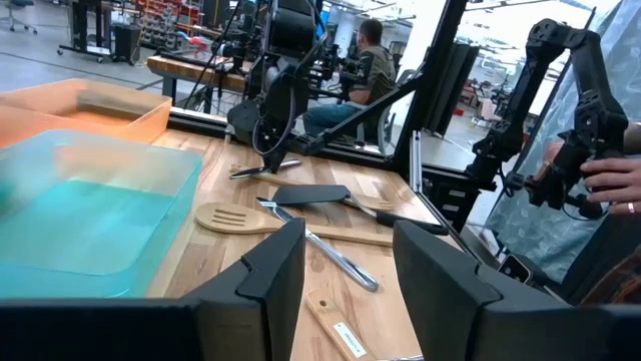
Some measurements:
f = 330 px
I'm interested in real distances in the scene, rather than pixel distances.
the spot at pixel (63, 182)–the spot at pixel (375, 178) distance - 50.2 centimetres
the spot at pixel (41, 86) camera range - 56.8 centimetres
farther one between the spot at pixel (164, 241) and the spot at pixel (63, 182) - The spot at pixel (63, 182)
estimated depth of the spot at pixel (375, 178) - 65.9 centimetres
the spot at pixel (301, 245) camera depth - 9.2 centimetres
